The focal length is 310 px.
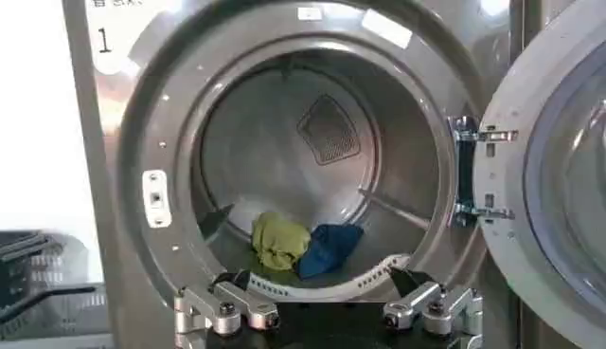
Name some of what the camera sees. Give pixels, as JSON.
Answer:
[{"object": "green garment", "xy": [278, 239]}, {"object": "dryer", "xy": [141, 114]}]

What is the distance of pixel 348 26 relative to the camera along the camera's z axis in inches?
7.70
